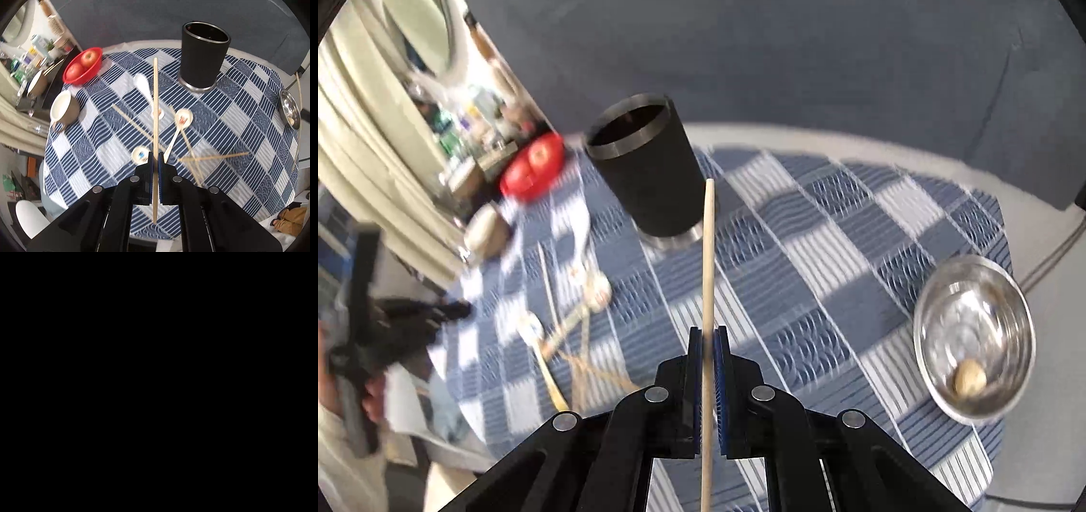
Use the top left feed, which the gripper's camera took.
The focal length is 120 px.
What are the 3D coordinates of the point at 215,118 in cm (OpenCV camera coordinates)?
(14.7, -1.8, 26.1)

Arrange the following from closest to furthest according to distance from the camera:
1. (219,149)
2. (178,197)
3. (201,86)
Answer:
1. (178,197)
2. (219,149)
3. (201,86)

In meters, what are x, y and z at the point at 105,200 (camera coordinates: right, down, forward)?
(-0.031, 0.047, 0.060)

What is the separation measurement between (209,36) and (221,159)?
0.974 ft

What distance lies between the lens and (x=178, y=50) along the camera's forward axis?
1.149ft

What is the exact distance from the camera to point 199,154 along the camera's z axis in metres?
0.240

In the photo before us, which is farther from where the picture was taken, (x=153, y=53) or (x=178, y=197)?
(x=153, y=53)

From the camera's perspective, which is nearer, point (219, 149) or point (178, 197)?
point (178, 197)

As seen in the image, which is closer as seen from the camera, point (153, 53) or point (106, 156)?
point (106, 156)

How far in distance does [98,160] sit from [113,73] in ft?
0.875

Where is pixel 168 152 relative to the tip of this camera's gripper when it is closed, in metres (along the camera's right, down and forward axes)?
(0.029, 0.022, 0.117)

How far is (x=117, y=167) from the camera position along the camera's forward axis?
9.77 inches

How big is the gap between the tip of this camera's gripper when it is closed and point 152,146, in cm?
12.7

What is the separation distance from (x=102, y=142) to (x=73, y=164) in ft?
0.386

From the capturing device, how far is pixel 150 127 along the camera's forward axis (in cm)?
27.1

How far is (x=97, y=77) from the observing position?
0.349m

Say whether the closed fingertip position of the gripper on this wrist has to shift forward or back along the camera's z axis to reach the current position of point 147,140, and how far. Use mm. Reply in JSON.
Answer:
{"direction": "forward", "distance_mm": 132}

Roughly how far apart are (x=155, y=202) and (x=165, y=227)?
6.43 inches

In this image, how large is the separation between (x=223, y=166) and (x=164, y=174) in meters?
0.206

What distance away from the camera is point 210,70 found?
0.233m

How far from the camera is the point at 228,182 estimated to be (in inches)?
8.24

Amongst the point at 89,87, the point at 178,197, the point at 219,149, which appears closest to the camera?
the point at 178,197

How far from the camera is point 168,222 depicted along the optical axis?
197mm

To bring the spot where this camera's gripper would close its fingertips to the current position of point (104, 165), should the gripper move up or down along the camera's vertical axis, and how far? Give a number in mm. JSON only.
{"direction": "down", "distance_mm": 59}

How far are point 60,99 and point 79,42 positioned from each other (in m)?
0.335

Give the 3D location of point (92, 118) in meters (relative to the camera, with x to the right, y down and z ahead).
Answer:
(-0.172, -0.021, 0.295)

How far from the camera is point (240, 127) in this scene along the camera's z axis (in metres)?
0.245
